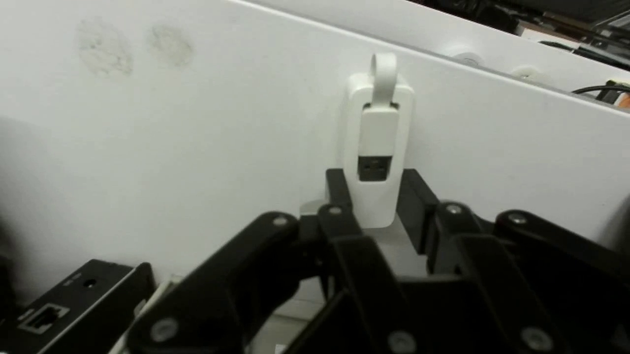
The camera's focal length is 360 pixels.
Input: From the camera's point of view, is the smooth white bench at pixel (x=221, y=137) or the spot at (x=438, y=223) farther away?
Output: the smooth white bench at pixel (x=221, y=137)
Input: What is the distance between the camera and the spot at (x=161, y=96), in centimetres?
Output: 17 centimetres
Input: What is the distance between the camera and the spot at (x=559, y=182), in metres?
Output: 0.19 metres
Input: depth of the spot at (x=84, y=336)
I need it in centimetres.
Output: 17 centimetres
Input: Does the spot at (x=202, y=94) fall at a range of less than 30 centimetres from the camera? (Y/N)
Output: Y
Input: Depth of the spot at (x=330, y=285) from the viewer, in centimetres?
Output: 11 centimetres
